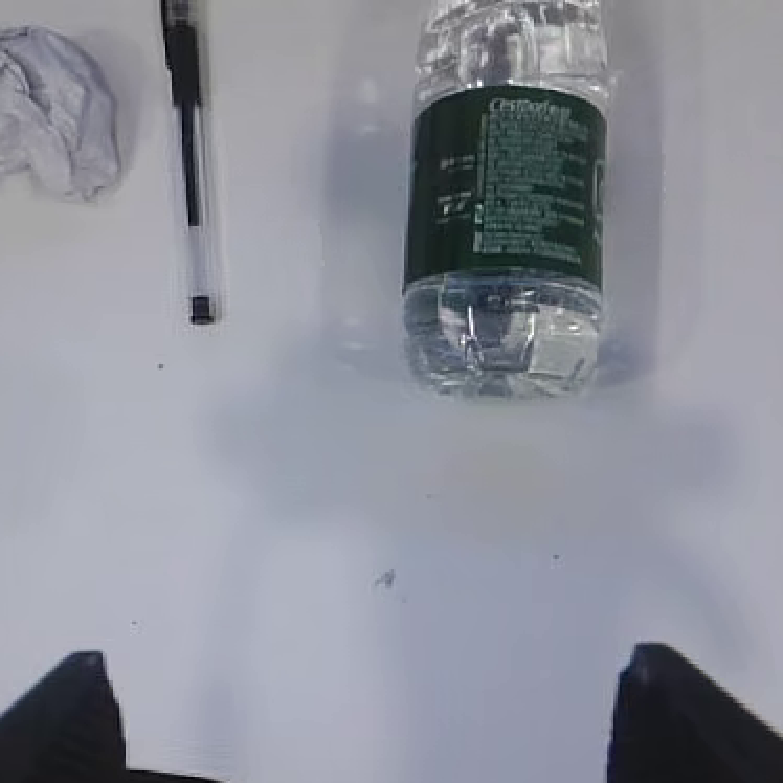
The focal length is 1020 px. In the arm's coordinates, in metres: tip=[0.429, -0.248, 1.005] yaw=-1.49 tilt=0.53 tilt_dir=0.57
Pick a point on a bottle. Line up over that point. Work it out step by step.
Bottle: pixel (509, 197)
Spot straight below the gripper: (522, 562)
Gap right in the picture ≈ 0.001 m
Gap up in the picture ≈ 0.105 m
Picture right, in the arm's axes = (cos(yaw), sin(yaw)) = (cos(-1.49), sin(-1.49)) = (0.081, -0.997)
Picture up, in the arm's axes = (-sin(yaw), cos(yaw)) = (0.997, 0.081)
Move = gap right × picture right + gap up × picture up = 0.001 × (0.081, -0.997) + 0.105 × (0.997, 0.081) = (0.105, 0.008) m
New position = tip + move = (0.429, -0.248) + (0.105, 0.008) = (0.534, -0.240) m
Distance to move = √(0.105² + 0.008²) = 0.105 m
Lined up to begin with (within 0.02 m)? 0.105 ≥ 0.02, so no
